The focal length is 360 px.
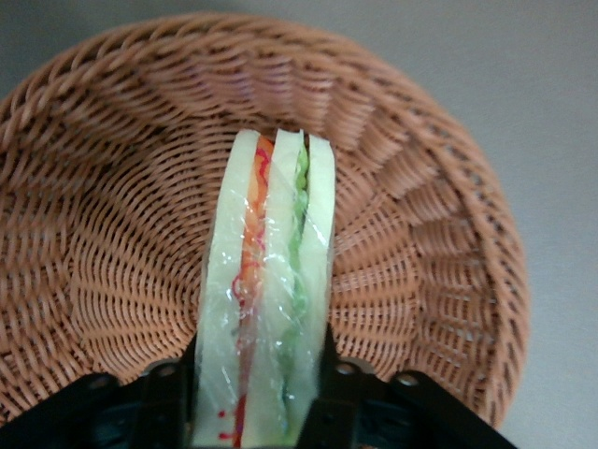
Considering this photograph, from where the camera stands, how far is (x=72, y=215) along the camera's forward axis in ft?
0.686

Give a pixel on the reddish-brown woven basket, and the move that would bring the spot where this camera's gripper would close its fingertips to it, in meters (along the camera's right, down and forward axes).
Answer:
(104, 235), offset (-0.105, -0.049, 0.051)

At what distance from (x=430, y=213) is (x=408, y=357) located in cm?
9.3

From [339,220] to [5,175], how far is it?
0.169 metres

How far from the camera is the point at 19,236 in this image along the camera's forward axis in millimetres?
195

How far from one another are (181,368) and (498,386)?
0.150m

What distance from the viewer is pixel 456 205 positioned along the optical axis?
0.170 metres

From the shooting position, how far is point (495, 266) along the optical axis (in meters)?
0.166

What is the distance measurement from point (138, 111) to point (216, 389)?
5.37 inches

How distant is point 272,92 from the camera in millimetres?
175

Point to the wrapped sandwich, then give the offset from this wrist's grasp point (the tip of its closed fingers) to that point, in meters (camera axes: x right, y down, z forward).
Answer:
(266, 299), offset (-0.002, -0.025, -0.021)

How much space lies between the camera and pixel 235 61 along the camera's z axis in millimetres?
158

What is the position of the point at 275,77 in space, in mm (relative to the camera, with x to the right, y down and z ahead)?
(-12, -69, 164)

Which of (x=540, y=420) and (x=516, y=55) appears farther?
(x=540, y=420)

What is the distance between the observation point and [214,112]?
19.2cm

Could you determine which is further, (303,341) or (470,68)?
(470,68)

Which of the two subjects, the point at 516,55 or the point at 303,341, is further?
the point at 516,55

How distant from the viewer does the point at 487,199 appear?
0.160m

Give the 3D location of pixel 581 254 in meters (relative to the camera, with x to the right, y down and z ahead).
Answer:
(0.170, 0.015, 0.219)
